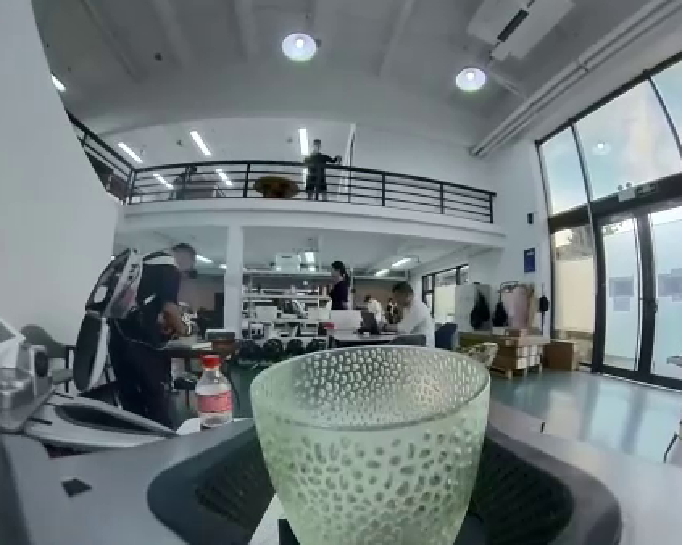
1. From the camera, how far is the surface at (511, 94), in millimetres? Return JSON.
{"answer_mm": 3667}
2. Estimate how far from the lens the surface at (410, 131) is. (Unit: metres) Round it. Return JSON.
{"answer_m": 4.64}
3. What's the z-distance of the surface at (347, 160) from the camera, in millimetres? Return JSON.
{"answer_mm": 4683}
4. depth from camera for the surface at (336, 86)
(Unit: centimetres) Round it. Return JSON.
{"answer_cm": 419}
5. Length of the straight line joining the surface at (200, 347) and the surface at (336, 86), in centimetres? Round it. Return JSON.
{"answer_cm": 489}
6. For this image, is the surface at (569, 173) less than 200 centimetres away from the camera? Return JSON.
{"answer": false}
